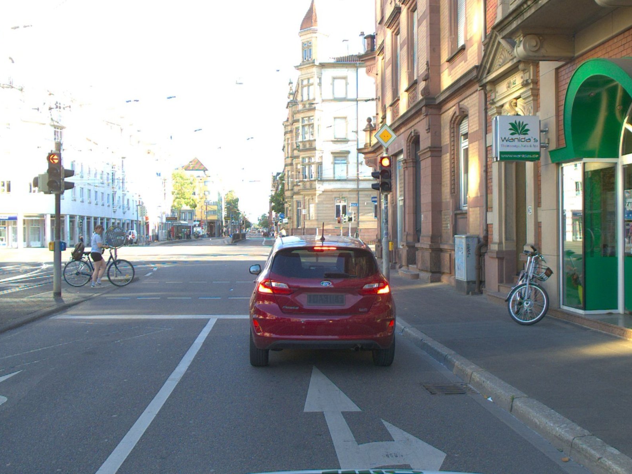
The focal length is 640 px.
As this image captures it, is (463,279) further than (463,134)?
No

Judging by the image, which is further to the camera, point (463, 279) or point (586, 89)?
point (463, 279)

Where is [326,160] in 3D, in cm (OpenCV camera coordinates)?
(107, -746, 6553)

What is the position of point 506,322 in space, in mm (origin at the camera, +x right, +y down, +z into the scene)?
(2974, 1277, 9886)

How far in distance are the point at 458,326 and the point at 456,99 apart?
792cm

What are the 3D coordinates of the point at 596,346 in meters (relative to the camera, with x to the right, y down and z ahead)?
(3.46, 1.29, 7.75)

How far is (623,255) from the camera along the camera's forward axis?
37.3 feet

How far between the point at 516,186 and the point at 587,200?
3446 millimetres

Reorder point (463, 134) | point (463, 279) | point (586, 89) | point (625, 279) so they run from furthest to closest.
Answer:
point (463, 134) > point (463, 279) > point (625, 279) > point (586, 89)

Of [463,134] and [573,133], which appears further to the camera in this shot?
[463,134]

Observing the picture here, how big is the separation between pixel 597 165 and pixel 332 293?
18.1 ft

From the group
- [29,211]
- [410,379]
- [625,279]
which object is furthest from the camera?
[29,211]

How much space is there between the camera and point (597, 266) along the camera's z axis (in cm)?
946

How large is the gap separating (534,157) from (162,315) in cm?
708

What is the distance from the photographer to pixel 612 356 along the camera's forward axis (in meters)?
7.14

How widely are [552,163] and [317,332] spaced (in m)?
5.66

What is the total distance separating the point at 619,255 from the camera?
11332mm

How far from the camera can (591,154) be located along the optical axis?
9.45 m

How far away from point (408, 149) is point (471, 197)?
18.1 ft

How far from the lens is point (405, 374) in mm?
7005

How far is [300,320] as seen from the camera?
6831 mm

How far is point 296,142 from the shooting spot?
72.4m

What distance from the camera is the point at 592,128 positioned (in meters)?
9.37
